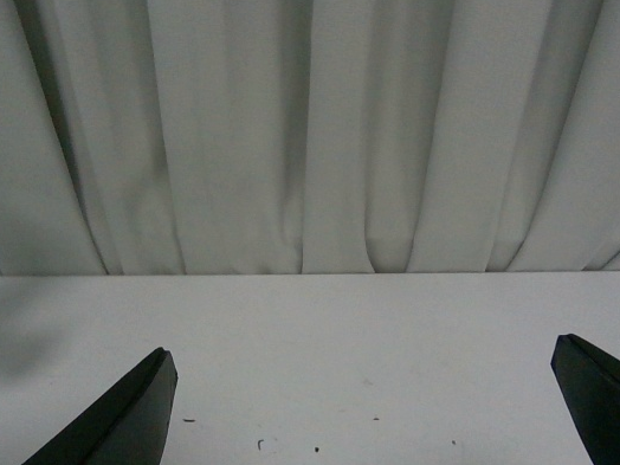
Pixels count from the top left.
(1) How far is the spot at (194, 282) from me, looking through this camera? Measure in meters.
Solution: 0.587
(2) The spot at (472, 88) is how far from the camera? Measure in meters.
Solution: 0.444
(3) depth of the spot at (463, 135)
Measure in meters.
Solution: 0.471
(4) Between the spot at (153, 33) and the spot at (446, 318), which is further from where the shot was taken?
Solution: spot at (446, 318)
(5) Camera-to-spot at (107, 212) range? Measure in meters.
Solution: 0.533
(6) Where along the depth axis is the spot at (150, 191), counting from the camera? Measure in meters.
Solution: 0.530
